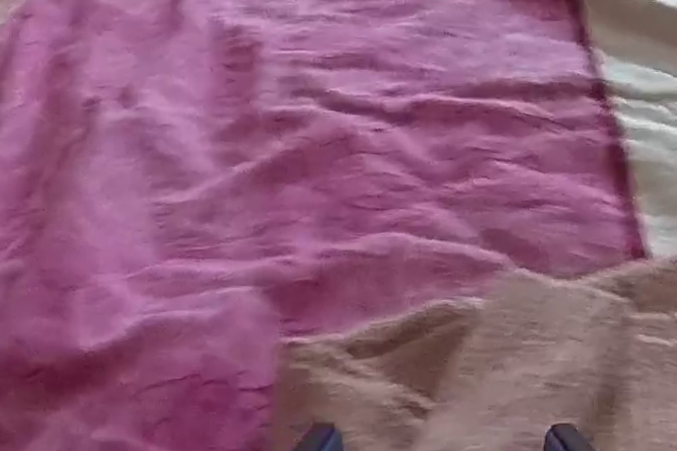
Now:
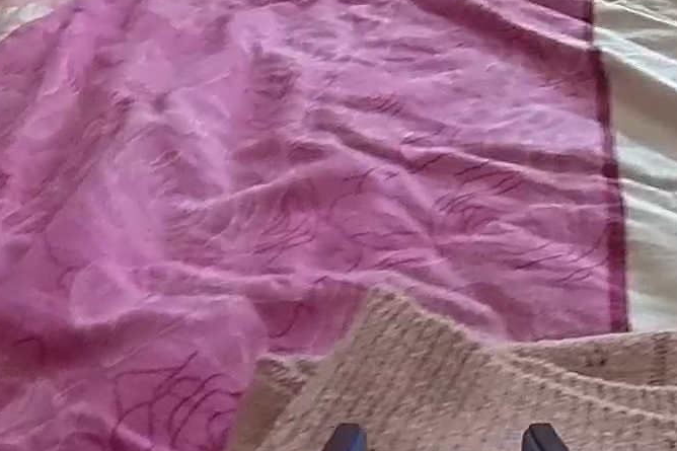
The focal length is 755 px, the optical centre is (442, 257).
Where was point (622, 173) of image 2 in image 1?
[613, 93]
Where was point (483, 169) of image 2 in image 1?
[471, 110]
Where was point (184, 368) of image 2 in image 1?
[204, 372]
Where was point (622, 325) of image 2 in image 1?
[640, 252]
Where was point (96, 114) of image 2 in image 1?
[64, 119]
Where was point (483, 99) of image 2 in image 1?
[458, 37]
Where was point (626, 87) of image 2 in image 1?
[600, 3]
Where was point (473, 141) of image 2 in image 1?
[456, 82]
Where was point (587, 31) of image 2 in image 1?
out of view
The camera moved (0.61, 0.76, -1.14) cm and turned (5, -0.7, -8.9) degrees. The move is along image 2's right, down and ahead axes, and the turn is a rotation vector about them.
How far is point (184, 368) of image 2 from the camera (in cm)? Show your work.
Match in image 1: (204, 372)
Lens distortion: too large to triangulate
Depth by eye ≈ 23.9 cm
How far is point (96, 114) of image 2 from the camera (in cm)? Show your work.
Match in image 1: (64, 119)
Lens distortion: too large to triangulate
Depth by eye ≈ 36.4 cm
